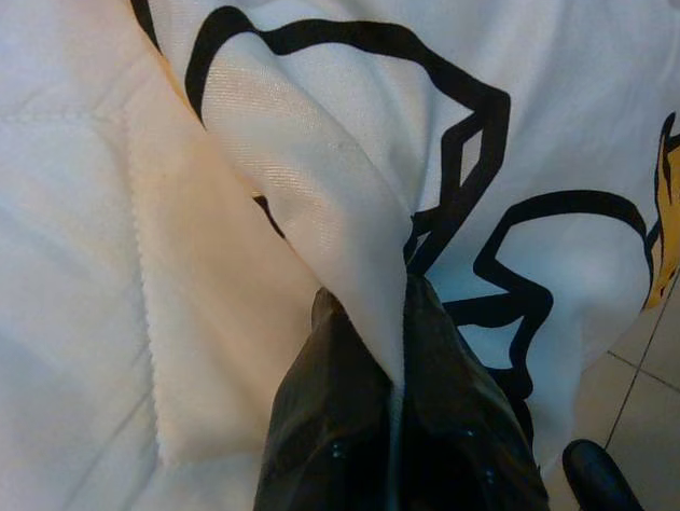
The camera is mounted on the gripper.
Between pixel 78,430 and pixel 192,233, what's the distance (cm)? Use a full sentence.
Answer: Measured in 3D, the distance from pixel 78,430 to pixel 192,233 is 4cm.
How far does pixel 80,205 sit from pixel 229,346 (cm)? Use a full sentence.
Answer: The actual distance between pixel 229,346 and pixel 80,205 is close to 4cm.
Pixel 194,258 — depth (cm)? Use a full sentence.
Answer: The distance between the lens and pixel 194,258 is 9cm.
